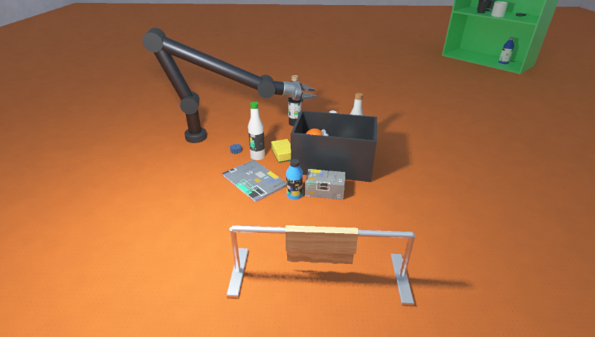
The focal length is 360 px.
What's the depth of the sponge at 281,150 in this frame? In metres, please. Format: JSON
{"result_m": 1.43}
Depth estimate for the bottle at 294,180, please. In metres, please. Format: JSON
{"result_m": 1.19}
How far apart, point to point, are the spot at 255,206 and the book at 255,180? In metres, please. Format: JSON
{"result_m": 0.13}
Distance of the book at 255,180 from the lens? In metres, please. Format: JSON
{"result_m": 1.31}
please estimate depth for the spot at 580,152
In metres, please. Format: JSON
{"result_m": 1.50}
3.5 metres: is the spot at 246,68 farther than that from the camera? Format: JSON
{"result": false}
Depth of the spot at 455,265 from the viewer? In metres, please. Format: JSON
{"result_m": 1.00}
